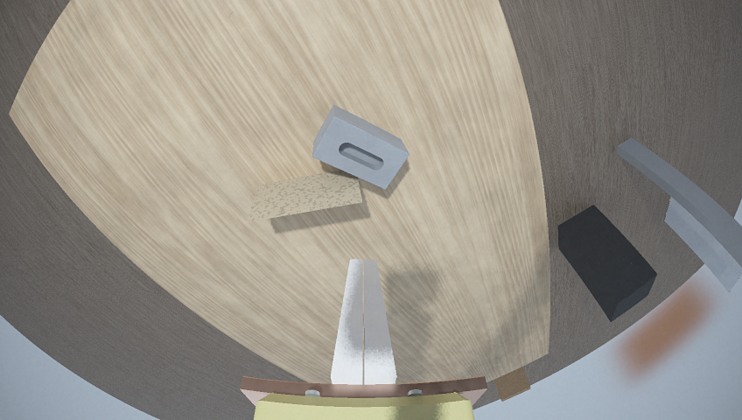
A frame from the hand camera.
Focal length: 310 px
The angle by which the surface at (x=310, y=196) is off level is 90 degrees.
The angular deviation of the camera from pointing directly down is 36 degrees.
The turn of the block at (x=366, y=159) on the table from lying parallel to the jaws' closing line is 30 degrees.
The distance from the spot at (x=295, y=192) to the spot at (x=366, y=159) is 0.087 meters.
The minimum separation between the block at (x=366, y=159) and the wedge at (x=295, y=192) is 0.008 meters.
